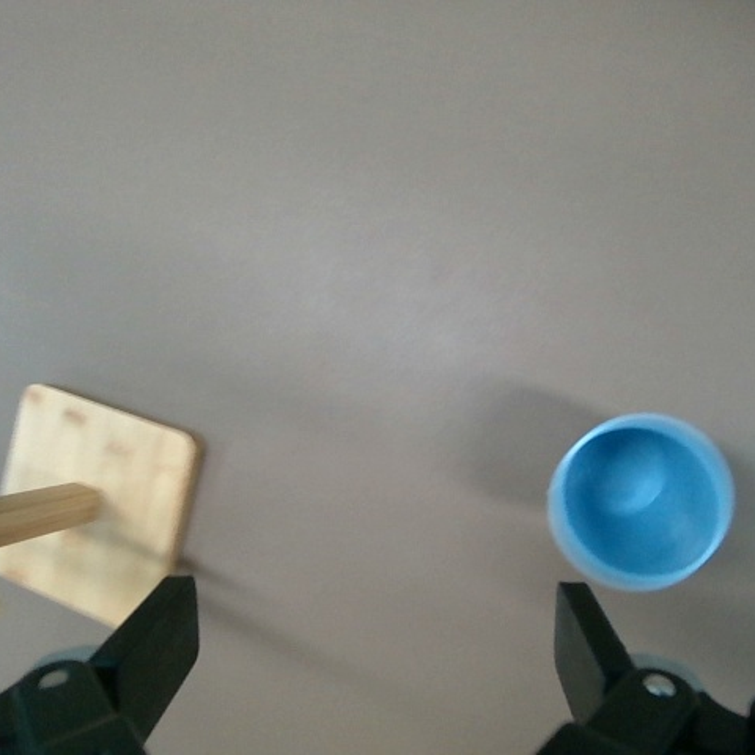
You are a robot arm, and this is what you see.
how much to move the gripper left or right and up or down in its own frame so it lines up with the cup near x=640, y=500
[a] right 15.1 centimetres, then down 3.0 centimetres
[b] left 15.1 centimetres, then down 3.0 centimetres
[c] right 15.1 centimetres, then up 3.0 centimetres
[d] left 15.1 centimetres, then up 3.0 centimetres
a
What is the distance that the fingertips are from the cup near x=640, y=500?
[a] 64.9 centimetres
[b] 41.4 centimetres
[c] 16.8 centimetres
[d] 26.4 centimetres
d
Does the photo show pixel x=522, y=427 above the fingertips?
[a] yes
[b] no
a
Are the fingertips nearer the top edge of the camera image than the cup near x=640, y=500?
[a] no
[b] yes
a
